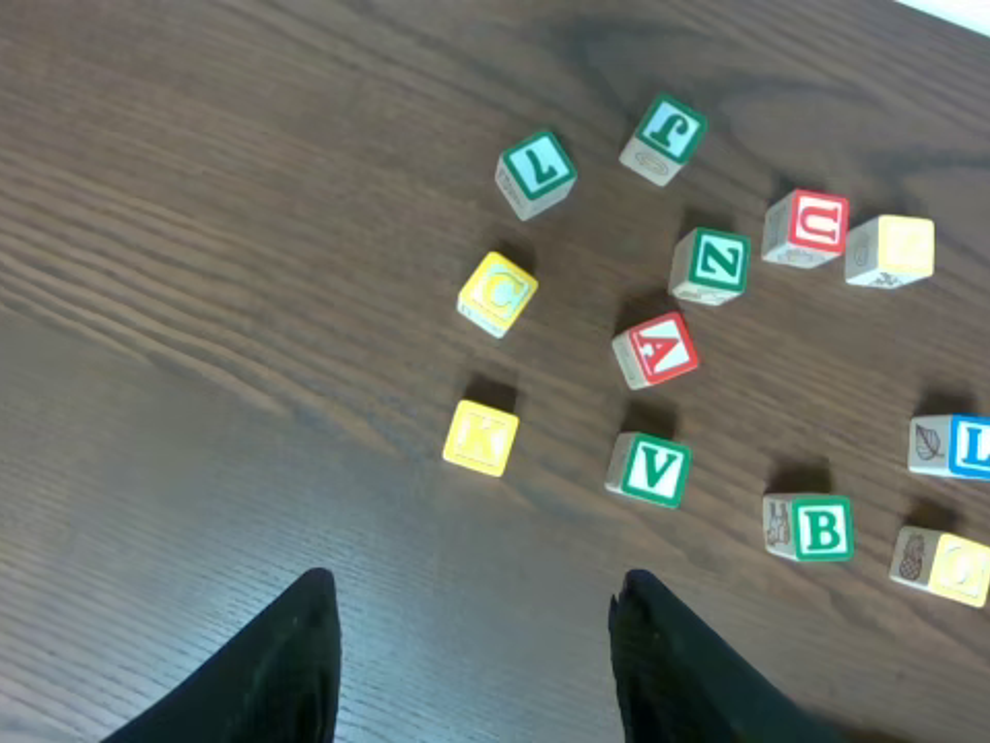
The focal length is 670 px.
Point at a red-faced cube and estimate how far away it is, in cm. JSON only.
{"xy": [656, 353], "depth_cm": 33.0}
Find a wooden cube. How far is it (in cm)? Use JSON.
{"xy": [945, 564], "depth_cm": 32.7}
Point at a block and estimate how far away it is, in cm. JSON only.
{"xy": [656, 153], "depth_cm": 34.6}
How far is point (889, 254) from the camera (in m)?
0.343
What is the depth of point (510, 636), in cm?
34.1
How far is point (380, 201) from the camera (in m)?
0.362
